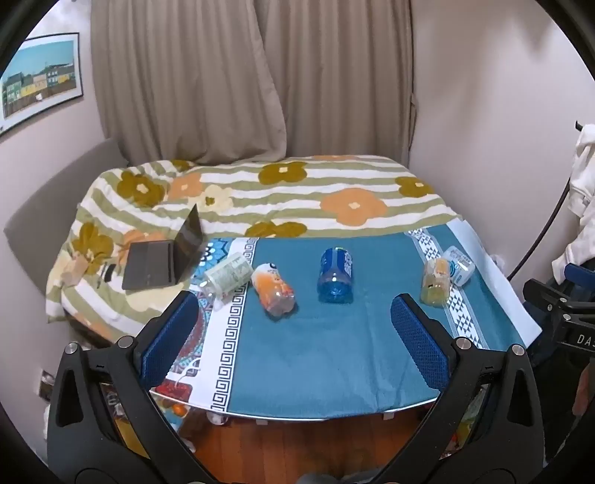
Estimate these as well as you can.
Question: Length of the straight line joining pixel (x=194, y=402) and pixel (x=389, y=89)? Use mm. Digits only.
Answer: 1777

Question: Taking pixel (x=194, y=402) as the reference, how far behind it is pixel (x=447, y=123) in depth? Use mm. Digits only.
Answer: 722

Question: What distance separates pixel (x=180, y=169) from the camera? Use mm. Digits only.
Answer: 1389

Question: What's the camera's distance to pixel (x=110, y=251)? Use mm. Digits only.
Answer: 753

